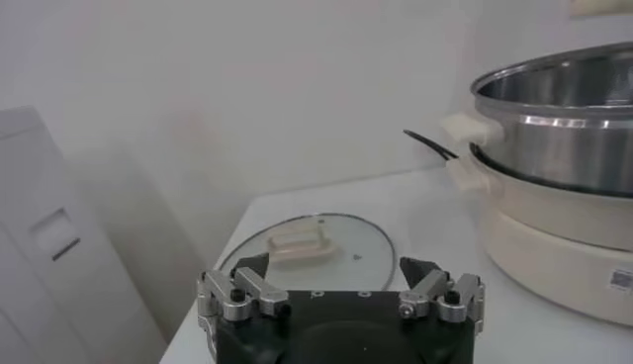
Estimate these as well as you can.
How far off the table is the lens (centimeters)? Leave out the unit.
31.8
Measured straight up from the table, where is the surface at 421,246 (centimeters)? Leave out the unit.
0.0
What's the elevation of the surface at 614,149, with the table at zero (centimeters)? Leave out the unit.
18.7
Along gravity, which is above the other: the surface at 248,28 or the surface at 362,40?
surface at 248,28
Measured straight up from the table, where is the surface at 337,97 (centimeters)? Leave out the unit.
18.5
